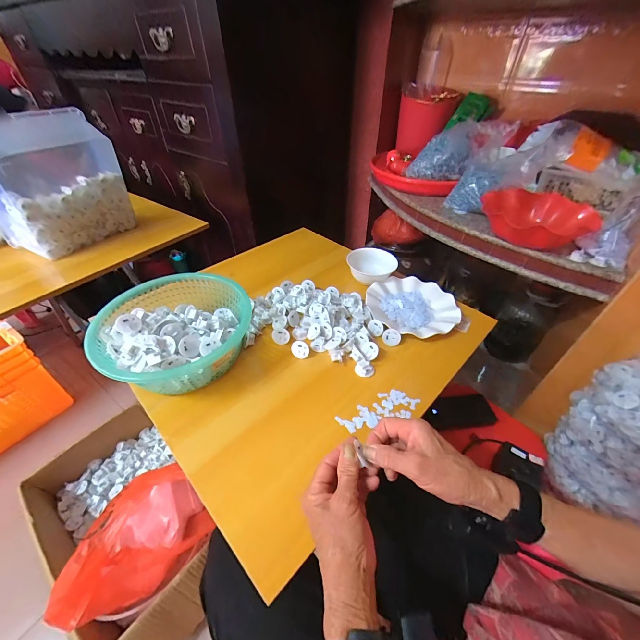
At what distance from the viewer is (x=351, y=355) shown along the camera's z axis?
51.7cm

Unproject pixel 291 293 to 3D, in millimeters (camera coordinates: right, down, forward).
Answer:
(-59, -56, 620)

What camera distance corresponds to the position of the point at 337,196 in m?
1.27

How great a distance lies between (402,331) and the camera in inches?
21.86

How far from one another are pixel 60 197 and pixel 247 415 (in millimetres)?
742

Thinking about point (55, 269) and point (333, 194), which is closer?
point (55, 269)

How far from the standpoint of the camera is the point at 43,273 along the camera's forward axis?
79.4 centimetres

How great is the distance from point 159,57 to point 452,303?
0.98 metres

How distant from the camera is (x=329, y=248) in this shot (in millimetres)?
837

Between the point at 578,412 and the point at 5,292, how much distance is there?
1301 mm

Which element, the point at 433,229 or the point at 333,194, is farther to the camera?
the point at 333,194

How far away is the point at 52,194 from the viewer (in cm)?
70.8

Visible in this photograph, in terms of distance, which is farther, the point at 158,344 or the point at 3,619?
the point at 3,619

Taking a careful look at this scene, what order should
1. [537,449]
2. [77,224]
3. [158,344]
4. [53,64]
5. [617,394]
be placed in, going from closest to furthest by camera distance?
[158,344]
[617,394]
[537,449]
[77,224]
[53,64]

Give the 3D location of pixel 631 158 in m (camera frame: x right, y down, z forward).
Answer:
(0.712, -0.369, 0.672)

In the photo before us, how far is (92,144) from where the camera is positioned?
0.74 m

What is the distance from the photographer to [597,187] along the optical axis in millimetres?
683

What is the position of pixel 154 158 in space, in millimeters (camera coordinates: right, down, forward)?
(-651, -636, 1155)

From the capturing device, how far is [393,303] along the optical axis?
0.63 m

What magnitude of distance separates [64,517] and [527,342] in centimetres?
144.6

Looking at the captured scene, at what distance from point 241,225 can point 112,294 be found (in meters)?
0.56

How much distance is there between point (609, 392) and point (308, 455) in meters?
0.56

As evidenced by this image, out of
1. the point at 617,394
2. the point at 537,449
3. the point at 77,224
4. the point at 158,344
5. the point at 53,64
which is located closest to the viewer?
the point at 158,344
